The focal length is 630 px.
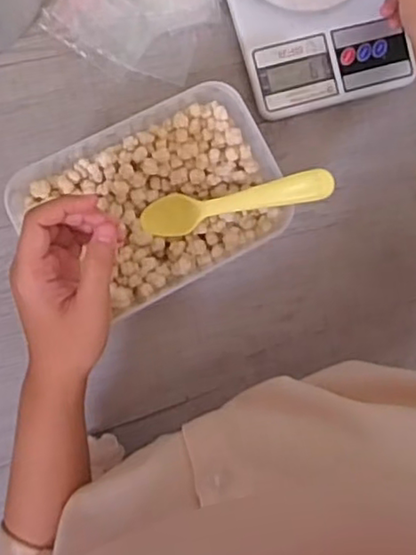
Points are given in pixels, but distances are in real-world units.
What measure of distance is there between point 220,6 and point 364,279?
272mm

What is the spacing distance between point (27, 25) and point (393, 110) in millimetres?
329

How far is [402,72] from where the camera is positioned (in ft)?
1.748

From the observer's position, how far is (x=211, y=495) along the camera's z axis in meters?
0.328

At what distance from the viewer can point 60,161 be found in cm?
47.6

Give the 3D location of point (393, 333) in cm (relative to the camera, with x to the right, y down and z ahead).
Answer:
(16.2, 4.8, 54.9)

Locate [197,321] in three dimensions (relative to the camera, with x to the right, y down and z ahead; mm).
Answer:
(-8, 37, 539)

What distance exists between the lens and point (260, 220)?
19.07 inches

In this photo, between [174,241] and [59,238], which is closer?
[59,238]

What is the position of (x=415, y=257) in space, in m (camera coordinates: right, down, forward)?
(0.184, -0.018, 0.550)

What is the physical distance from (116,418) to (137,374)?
0.126 ft

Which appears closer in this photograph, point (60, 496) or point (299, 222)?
point (60, 496)

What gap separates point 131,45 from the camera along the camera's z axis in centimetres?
52.7

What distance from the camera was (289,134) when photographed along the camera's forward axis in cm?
53.6

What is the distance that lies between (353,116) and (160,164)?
18.5cm

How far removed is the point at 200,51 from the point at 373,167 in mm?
187

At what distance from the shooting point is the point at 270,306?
1.799ft

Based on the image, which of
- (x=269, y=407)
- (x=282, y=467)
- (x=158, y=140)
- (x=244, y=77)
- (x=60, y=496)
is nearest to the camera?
(x=282, y=467)

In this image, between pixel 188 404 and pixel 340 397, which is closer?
pixel 340 397

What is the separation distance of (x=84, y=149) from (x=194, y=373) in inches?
8.17

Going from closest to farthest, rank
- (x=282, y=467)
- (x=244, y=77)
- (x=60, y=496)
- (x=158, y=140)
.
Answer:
(x=282, y=467) → (x=60, y=496) → (x=158, y=140) → (x=244, y=77)

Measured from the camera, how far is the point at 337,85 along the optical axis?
53.3 centimetres

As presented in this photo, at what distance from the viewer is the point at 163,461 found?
1.230 ft
